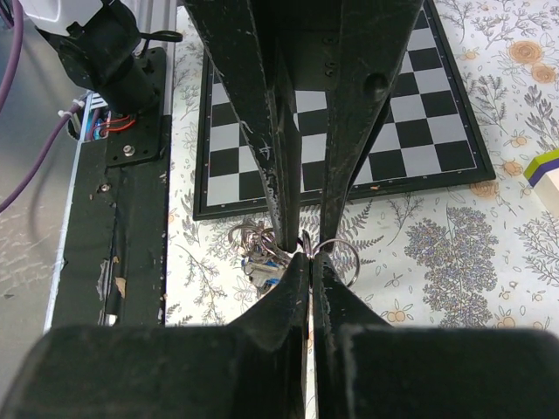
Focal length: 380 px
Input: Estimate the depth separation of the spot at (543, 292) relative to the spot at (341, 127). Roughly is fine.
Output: ~0.19 meters
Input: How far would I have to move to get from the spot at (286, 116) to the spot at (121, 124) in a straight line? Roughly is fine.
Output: ~0.43 meters
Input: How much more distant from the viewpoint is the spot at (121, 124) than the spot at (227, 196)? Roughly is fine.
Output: ~0.10 meters
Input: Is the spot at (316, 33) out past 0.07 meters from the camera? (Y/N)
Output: Y
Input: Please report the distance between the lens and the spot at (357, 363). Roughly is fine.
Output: ~0.03 meters
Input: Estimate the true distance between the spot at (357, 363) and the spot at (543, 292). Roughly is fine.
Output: ~0.38 meters
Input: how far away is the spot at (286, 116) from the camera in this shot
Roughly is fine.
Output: ~0.15 meters
